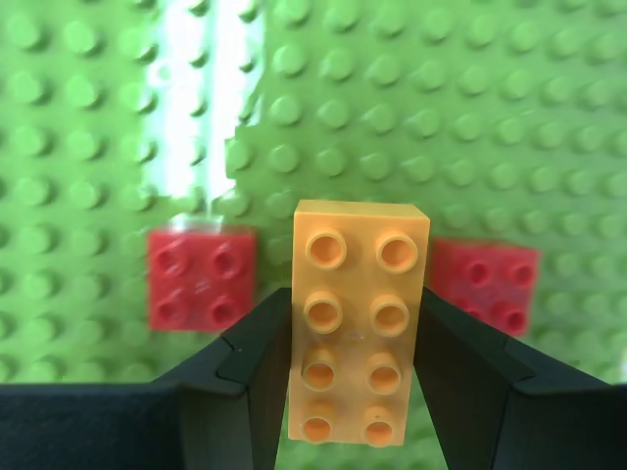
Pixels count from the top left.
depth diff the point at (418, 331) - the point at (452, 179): -2 in
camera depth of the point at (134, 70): 5 in
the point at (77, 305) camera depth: 5 in
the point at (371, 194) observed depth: 6 in
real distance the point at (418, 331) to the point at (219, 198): 3 in
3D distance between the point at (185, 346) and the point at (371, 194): 4 in
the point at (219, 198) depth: 5 in
